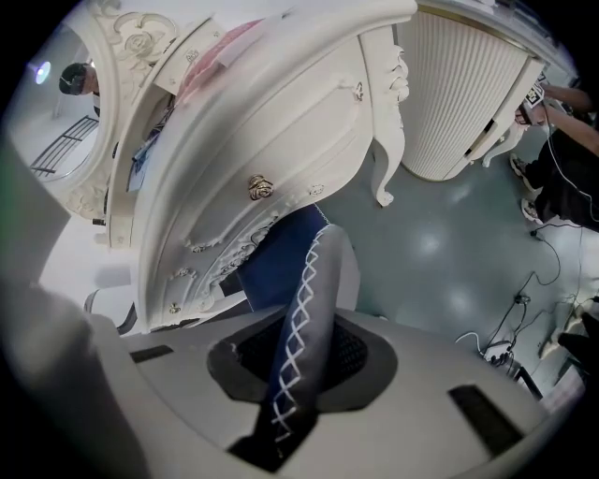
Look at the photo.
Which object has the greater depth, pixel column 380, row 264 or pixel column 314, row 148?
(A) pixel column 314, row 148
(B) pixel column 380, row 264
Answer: B
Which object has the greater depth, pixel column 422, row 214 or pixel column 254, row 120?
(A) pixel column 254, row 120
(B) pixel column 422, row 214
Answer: B
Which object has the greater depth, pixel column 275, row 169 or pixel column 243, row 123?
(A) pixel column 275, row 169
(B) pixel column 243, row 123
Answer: A
